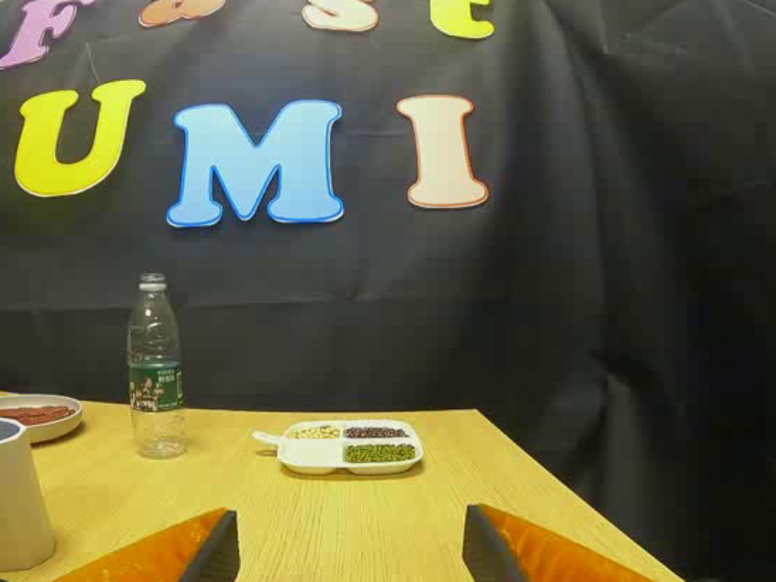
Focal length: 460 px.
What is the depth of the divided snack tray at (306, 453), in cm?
50.4
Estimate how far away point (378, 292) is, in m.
0.86
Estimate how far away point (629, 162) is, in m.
0.70
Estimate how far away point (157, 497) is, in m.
0.36
